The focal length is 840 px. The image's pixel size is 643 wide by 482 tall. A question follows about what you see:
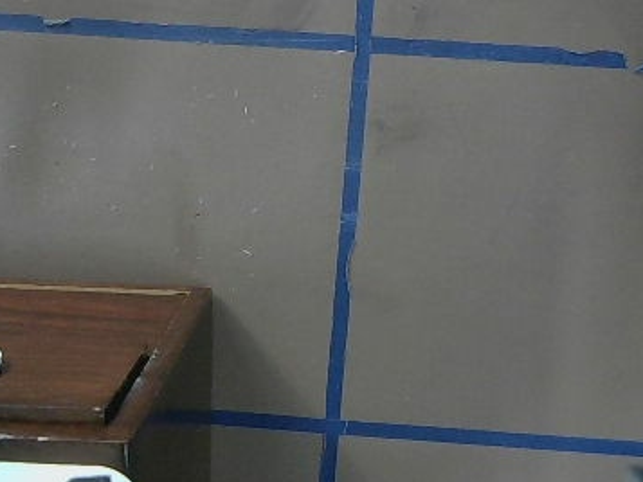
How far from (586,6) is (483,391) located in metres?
0.24

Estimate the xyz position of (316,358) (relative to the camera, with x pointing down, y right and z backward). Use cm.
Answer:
(7.3, -0.4, -52.6)

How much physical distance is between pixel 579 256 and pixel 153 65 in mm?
279

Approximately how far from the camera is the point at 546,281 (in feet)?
1.69

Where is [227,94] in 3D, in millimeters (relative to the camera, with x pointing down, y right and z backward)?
(-87, -56, -492)

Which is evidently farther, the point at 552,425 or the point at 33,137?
the point at 552,425

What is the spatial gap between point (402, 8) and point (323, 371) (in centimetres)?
22.6

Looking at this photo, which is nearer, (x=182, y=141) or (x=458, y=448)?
(x=182, y=141)

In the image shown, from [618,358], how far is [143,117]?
0.33 meters

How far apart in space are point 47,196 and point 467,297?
0.26 m

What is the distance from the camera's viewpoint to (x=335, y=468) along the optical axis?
54.1cm

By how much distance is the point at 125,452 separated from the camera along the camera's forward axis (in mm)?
314

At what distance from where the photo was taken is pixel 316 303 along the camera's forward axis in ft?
1.70

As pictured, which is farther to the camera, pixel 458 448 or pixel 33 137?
pixel 458 448

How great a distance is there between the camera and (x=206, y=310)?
0.51 meters

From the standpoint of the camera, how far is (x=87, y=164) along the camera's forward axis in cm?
50.2

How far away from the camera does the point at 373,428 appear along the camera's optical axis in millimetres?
536

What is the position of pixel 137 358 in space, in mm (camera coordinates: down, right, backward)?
(56, -87, -399)

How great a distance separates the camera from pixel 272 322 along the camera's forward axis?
20.53 inches

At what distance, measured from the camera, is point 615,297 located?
515 millimetres

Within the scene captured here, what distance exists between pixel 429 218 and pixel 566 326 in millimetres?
108
